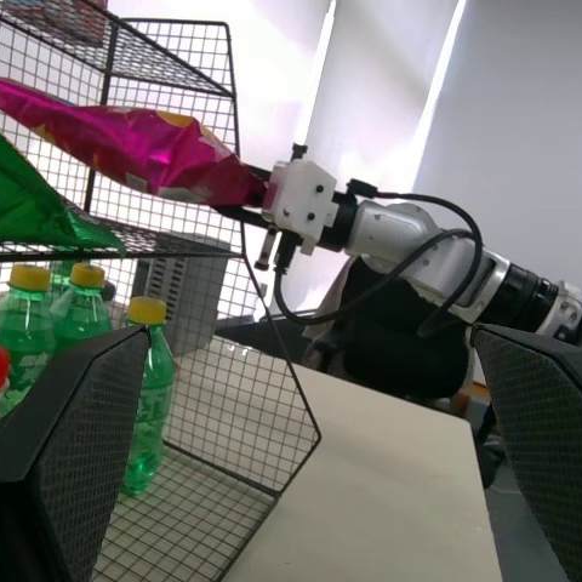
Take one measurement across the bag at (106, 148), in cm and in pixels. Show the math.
Physical size ≈ 3.9 cm
Edge pixels: (101, 173), (115, 107)
Apparent size = √((115 − 101)² + (173 − 107)²) = 67 px
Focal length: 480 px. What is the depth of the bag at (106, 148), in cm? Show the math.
Distance from the camera = focal length × physical size ÷ apparent size = 480 × 3.9 ÷ 67 = 27.9 cm
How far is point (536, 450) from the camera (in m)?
0.078
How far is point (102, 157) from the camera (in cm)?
27.3
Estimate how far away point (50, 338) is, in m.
0.370
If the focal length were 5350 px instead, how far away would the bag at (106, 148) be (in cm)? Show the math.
Distance from the camera = focal length × physical size ÷ apparent size = 5350 × 3.9 ÷ 67 = 311.4 cm
